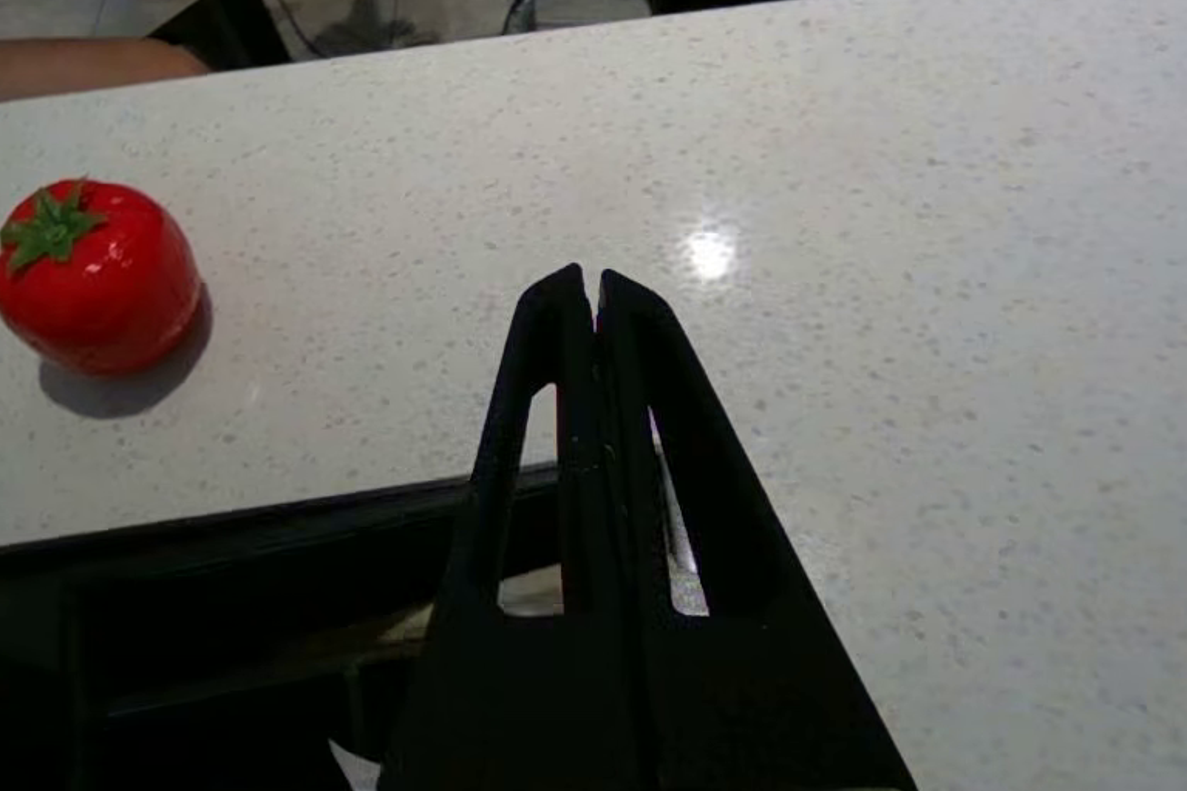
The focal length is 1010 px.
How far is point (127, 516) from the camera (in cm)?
39.1
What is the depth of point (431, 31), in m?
1.70
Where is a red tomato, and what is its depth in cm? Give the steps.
Pixel: (95, 285)
Endpoints: (2, 230), (190, 324)
Size in pixels = sqrt((190 - 2)**2 + (324 - 230)**2) = 210 px
Actual size ~ 7.8 cm
Distance = focal length * actual size / size in pixels = 1010 * 7.8 / 210 = 37.5 cm
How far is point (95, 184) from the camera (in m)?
0.40
